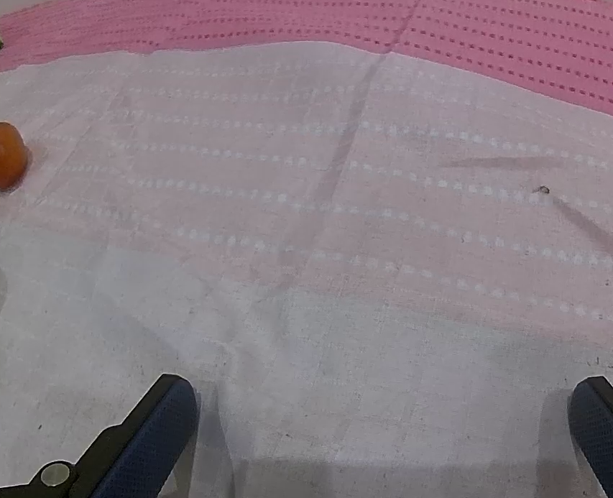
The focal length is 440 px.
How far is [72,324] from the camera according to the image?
5.49 inches

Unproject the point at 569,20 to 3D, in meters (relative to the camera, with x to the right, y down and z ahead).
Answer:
(0.160, -0.148, 0.217)

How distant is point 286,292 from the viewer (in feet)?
0.438

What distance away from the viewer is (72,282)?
0.493 ft

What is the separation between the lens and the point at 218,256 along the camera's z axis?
5.75 inches

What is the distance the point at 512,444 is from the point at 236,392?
0.247 ft

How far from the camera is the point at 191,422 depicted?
0.355ft

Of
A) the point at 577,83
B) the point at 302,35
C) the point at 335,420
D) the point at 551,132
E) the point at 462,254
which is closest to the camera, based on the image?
the point at 335,420

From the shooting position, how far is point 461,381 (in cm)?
10.9

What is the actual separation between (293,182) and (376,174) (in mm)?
30

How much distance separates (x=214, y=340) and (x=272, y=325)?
0.018 metres

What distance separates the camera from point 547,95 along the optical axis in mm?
177

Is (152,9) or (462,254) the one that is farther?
(152,9)

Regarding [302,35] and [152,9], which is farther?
[152,9]

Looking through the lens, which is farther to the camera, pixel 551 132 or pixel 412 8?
pixel 412 8

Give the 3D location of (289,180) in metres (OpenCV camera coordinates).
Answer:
(-0.006, -0.025, 0.161)

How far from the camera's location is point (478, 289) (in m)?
0.124

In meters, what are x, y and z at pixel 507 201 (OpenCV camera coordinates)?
(0.068, -0.017, 0.140)

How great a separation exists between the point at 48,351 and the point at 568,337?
0.170 m

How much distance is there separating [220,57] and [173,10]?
0.107 meters

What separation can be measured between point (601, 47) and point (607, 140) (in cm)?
9.6

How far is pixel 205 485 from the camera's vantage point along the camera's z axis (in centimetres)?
10.3

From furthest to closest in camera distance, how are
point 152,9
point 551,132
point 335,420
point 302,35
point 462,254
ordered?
point 152,9
point 302,35
point 551,132
point 462,254
point 335,420
